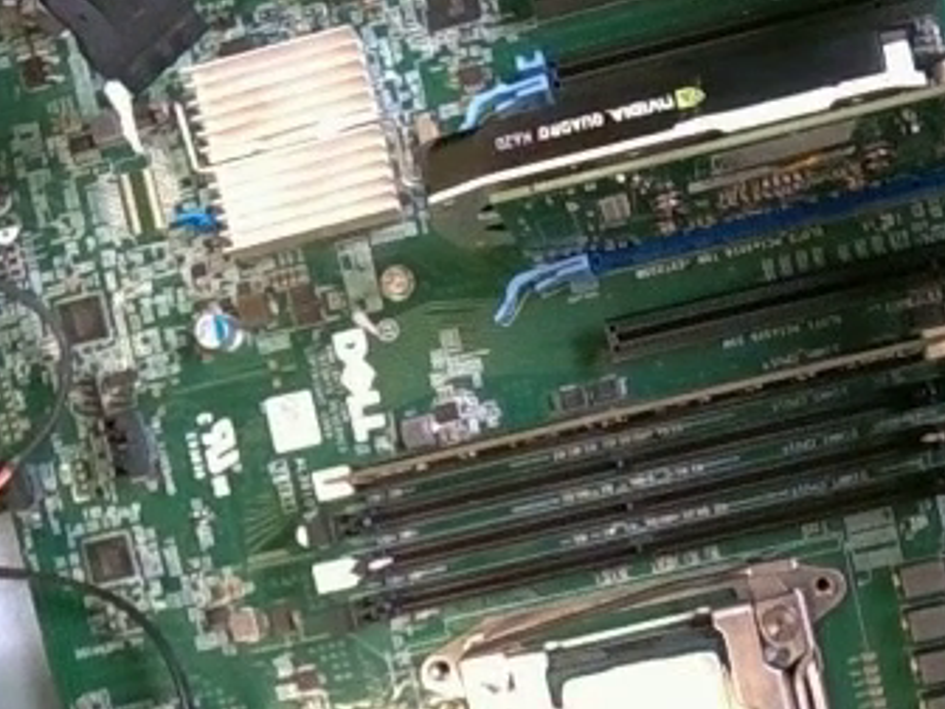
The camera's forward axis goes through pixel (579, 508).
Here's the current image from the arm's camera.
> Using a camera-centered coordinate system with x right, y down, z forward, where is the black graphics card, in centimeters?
1.7, -7.2, 19.1
